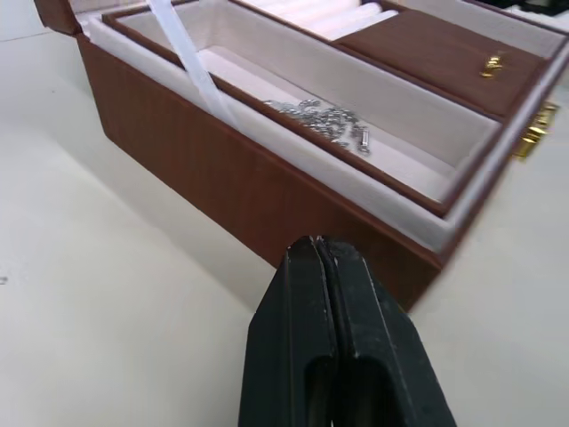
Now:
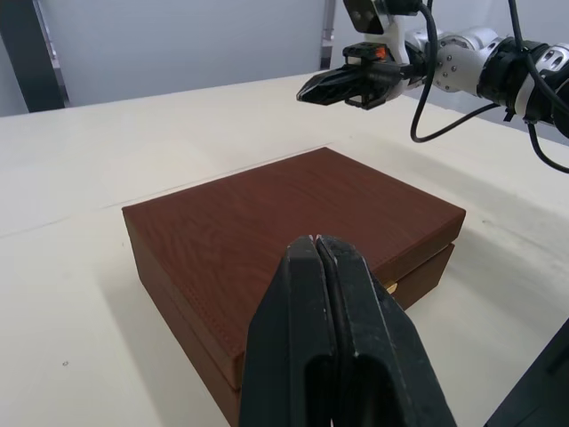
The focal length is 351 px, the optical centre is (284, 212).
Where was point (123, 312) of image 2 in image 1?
[200, 332]
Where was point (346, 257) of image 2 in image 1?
on the gripper
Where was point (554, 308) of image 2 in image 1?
out of view
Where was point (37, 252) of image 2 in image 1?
out of view
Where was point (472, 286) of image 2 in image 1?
out of view
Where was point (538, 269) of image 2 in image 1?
out of view
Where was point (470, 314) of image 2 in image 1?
out of view
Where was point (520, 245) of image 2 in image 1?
out of view
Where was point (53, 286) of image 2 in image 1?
out of view
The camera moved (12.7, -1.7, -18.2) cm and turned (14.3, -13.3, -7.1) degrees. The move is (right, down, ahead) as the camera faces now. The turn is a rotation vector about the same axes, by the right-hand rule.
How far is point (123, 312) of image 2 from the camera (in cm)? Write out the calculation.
In image 1: (200, 332)
Lens distortion: small
Corrected for the turn = (200, 332) rotated by (-14.3, 13.3, 7.1) degrees = (257, 427)
Shift in x = 257 - 123 = 134 px
Pixels from centre = 257 - 284 = -27 px
Depth = (focal length * move right - pixels from centre * move ahead) / shift = (351 * 12.7 - (-27) * (-18.2)) / 134 = (4457.7 - 491.4) / 134 = 3966.3 / 134 = 29.6 cm
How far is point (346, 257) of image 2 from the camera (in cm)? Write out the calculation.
In image 1: it moves with the camera, so can't triangulate
Depth ≈ 7.8 cm
